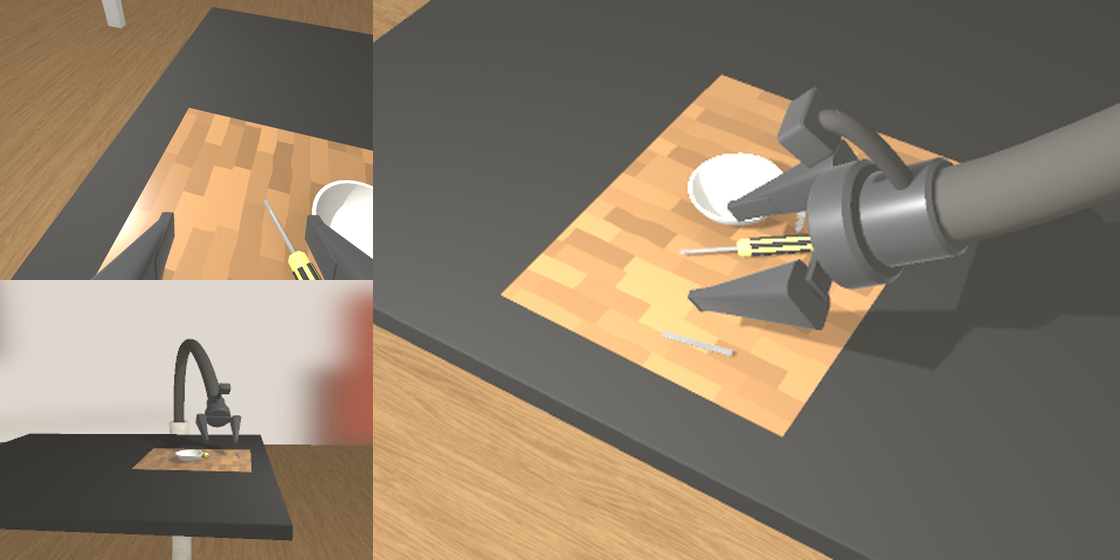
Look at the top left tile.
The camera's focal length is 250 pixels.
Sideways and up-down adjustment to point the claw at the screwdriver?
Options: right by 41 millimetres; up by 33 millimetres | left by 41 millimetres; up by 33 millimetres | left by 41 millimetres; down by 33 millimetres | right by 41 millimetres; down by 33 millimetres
right by 41 millimetres; down by 33 millimetres
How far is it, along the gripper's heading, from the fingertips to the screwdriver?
12 millimetres.
